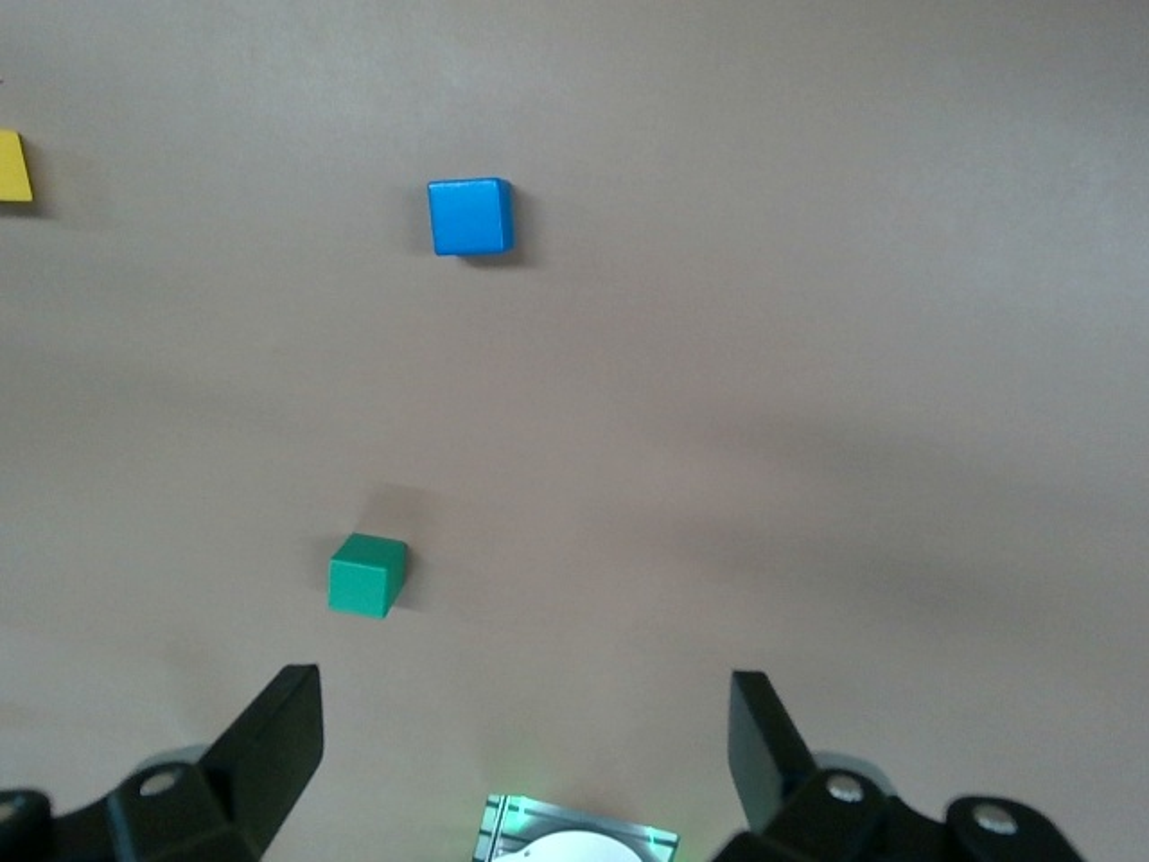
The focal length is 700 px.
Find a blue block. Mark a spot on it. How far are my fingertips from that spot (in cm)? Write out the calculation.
Where the fingertips would meet: pixel (533, 686), depth ≈ 16.4 cm
Blue block: pixel (471, 216), depth ≈ 47.7 cm
Forward = object depth − fingertip depth = 47.7 − 16.4 = 31.3 cm
Right of the fingertips ≈ -6.3 cm
Down from the fingertips ≈ -20.9 cm
Straight-line distance = √(forward² + right² + down²) = √(31.3² + (-6.3)² + (-20.9)²) = 38.2 cm
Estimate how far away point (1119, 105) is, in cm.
47.4
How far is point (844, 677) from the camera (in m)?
0.62
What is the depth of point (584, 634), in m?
0.63
